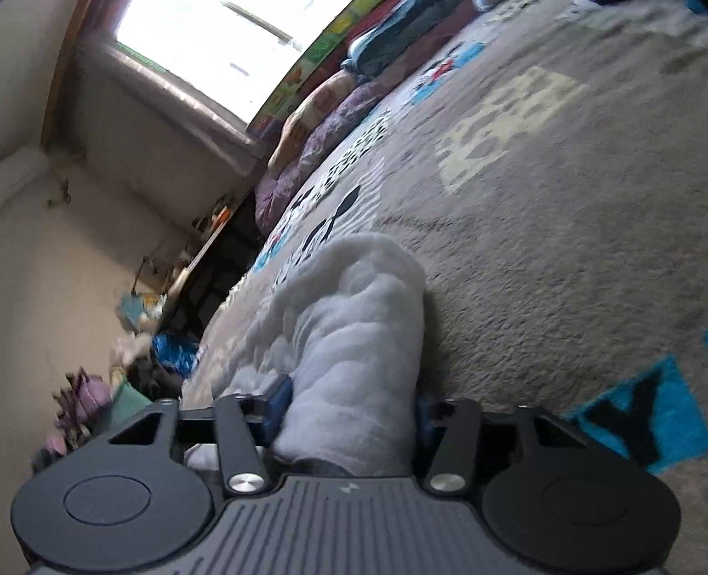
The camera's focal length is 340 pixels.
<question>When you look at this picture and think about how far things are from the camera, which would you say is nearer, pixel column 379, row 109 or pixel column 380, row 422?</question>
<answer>Pixel column 380, row 422.</answer>
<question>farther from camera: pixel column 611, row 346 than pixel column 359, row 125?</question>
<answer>Nope.</answer>
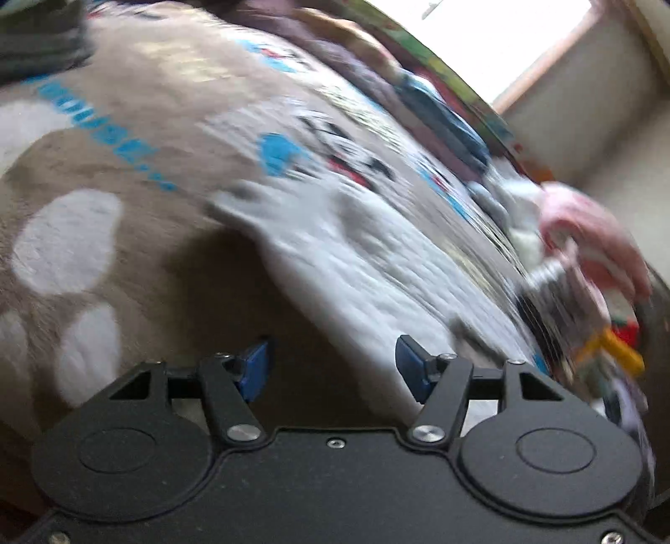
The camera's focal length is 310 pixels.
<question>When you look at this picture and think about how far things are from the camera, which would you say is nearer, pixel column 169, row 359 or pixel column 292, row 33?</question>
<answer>Pixel column 169, row 359.</answer>
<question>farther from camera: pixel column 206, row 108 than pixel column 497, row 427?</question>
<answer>Yep.</answer>
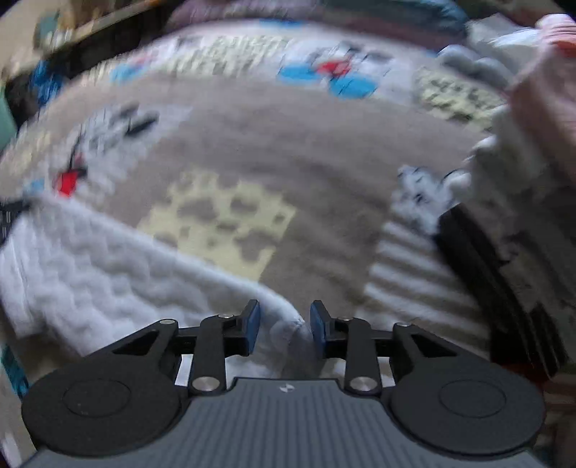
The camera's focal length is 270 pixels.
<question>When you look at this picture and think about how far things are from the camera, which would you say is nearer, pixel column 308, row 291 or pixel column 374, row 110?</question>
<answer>Pixel column 308, row 291.</answer>
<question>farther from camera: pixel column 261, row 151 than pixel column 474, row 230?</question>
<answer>Yep.</answer>
